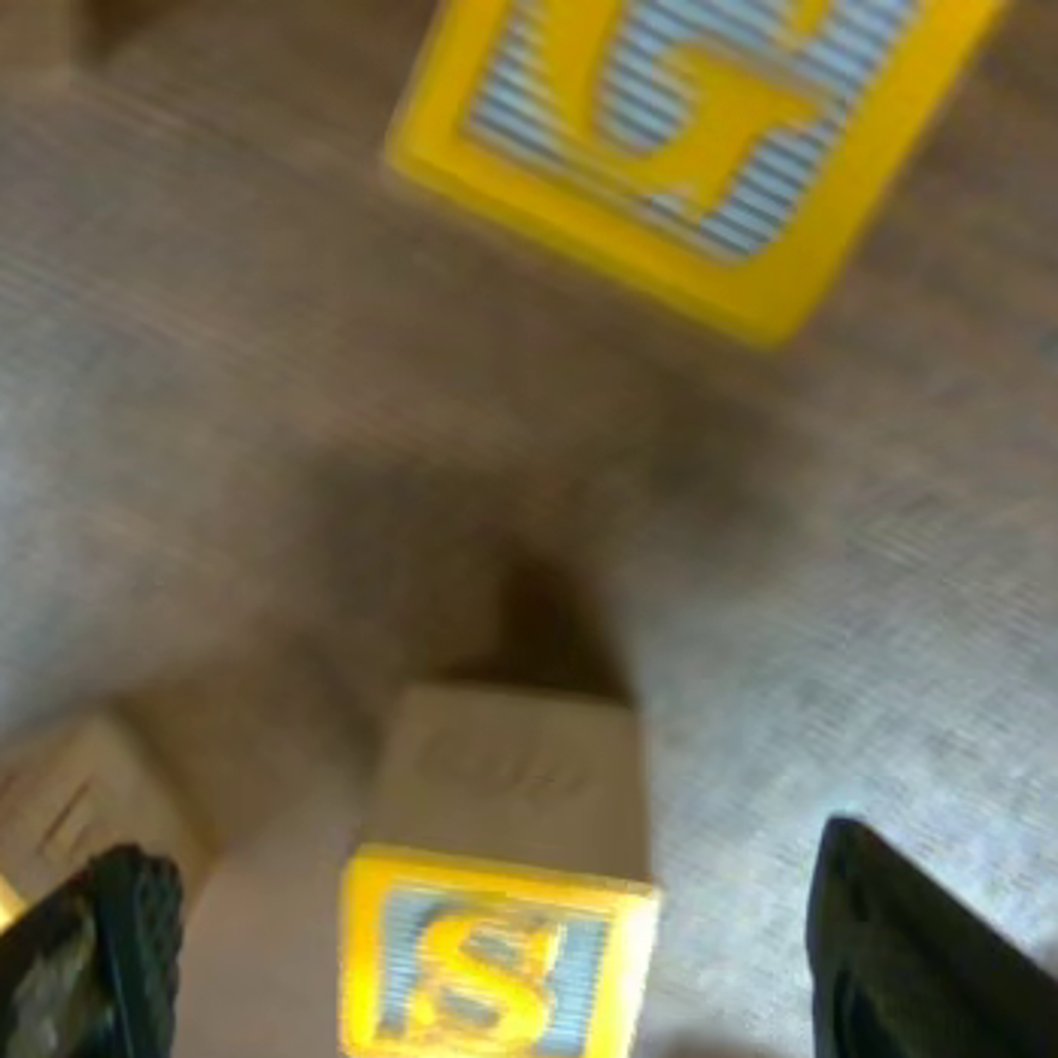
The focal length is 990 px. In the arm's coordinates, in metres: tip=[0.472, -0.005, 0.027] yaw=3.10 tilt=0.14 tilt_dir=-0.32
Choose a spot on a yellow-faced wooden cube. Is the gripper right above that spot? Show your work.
Yellow-faced wooden cube: pixel (501, 898)
Where the gripper would land: (451, 883)
Offset right in the image ≈ 0.005 m
Offset up in the image ≈ -0.001 m
Image right, in the arm's axes = (cos(yaw), sin(yaw)) = (cos(3.10), sin(3.10)) = (-0.999, 0.042)
Image up, in the arm's axes = (-sin(yaw), cos(yaw)) = (-0.042, -0.999)
Move = offset right * image right + offset up * image up = 0.005 * (-0.999, 0.042) + (-0.001) * (-0.042, -0.999) = (-0.005, 0.001) m
Goal = tip + move = (0.472, -0.005) + (-0.005, 0.001) = (0.467, -0.004) m
Distance to move = sqrt((-0.005)^2 + 0.001^2) = 0.005 m
Lined up (within 0.02 m)? 0.005 < 0.02, so yes
